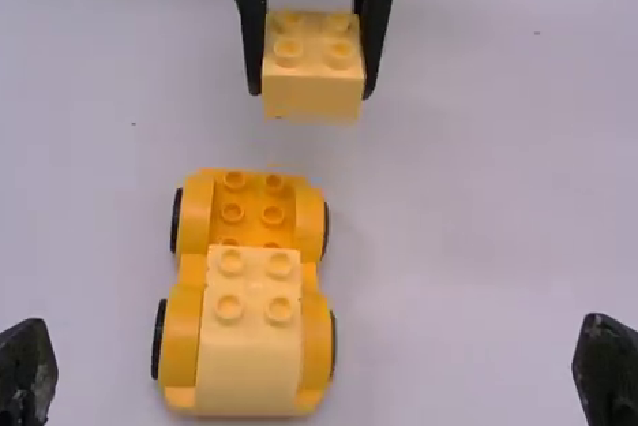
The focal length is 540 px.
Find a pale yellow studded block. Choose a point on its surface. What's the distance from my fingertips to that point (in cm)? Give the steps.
Where the fingertips would meet: pixel (316, 347), depth ≈ 9.5 cm
Pale yellow studded block: pixel (312, 63), depth ≈ 16.8 cm
Forward = object depth − fingertip depth = 16.8 − 9.5 = 7.3 cm
Right of the fingertips ≈ -0.1 cm
Down from the fingertips ≈ -6.2 cm
Total distance = √(forward² + right² + down²) = √(7.3² + (-0.1)² + (-6.2)²) = 9.6 cm
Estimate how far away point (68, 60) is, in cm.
27.7
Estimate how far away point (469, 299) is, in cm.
23.1
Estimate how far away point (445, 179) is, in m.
0.274
